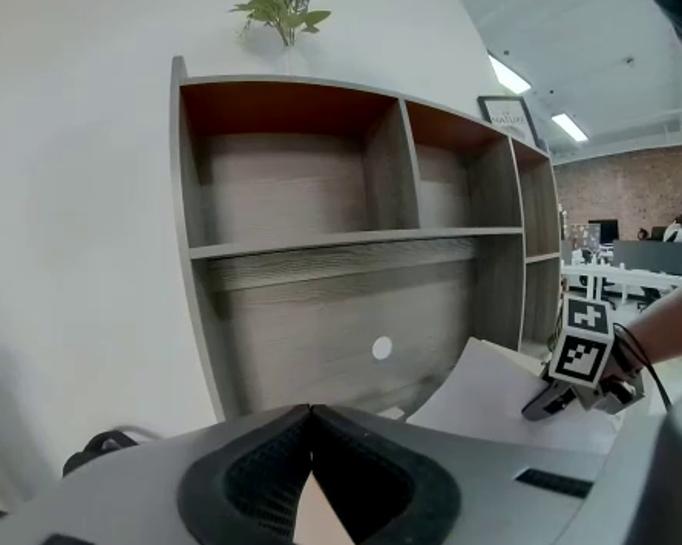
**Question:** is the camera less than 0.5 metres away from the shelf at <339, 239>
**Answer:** Yes

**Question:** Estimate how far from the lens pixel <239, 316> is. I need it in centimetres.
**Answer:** Roughly 35 centimetres

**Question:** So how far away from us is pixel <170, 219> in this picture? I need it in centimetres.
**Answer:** Roughly 31 centimetres

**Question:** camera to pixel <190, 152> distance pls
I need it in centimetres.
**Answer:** Roughly 27 centimetres

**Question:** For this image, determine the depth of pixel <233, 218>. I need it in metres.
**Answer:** Roughly 0.35 metres

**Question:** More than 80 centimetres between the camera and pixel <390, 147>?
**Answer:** No

